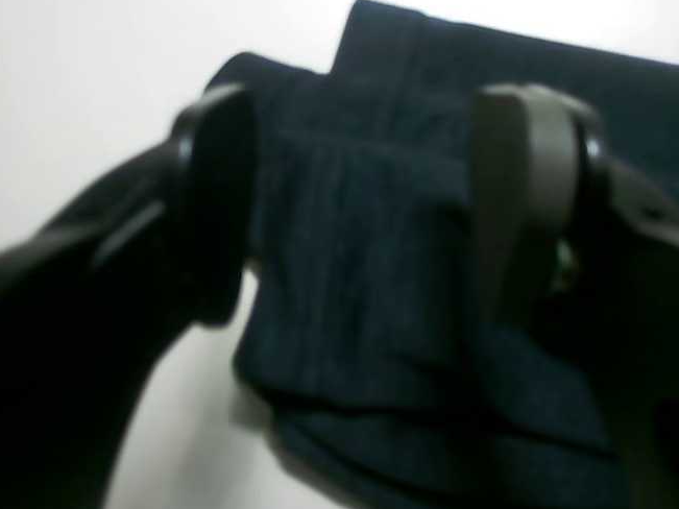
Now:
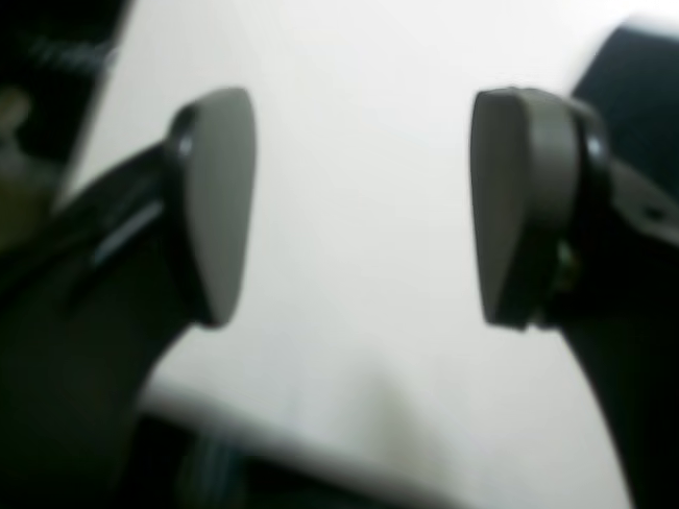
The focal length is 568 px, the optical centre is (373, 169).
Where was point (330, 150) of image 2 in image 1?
out of view
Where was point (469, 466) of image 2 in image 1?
out of view
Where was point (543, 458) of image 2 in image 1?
out of view
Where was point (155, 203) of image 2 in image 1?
on the gripper
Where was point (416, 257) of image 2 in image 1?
hidden
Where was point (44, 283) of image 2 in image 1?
on the gripper
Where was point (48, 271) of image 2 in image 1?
on the gripper
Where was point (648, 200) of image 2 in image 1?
on the gripper
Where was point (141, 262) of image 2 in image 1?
on the gripper
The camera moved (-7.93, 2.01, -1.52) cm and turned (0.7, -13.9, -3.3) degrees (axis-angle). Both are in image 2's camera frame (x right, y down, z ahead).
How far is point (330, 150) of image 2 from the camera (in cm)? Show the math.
In image 1: out of view, so can't triangulate
Depth by eye ≈ 22.9 cm
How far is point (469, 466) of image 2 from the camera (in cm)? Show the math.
In image 1: out of view, so can't triangulate
Depth by eye ≈ 18.8 cm
